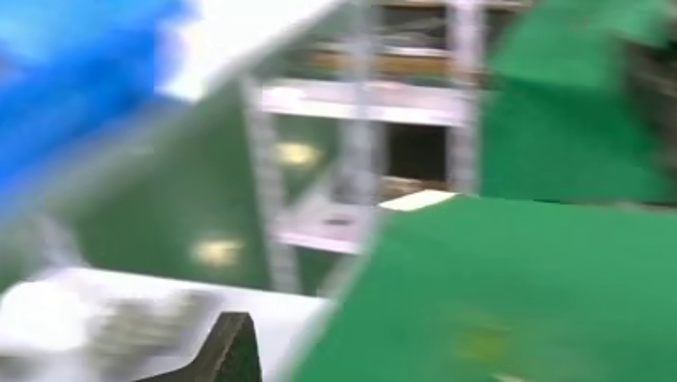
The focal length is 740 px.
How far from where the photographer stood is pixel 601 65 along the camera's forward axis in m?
1.288

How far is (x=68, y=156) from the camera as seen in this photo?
1.444 ft

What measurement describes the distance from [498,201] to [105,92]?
0.512 metres

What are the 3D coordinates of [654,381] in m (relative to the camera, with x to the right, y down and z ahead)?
(0.261, 0.156, 0.567)

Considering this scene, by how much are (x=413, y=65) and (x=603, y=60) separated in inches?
16.08

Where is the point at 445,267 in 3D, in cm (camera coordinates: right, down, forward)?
(11.1, 7.9, 74.7)

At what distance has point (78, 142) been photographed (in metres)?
0.449

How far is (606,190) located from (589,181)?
34mm

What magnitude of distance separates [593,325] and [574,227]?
17.7 centimetres

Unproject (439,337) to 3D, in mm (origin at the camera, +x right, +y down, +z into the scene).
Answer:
(91, 132, 649)

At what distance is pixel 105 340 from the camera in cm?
86.7

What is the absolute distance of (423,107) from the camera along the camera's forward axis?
4.727ft

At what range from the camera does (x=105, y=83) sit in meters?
0.463

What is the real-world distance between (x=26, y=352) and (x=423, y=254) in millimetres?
461

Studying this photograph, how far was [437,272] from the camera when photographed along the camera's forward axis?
2.430ft

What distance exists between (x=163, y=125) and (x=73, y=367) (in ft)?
1.473

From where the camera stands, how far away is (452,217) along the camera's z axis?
841 millimetres

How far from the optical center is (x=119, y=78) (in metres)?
0.475
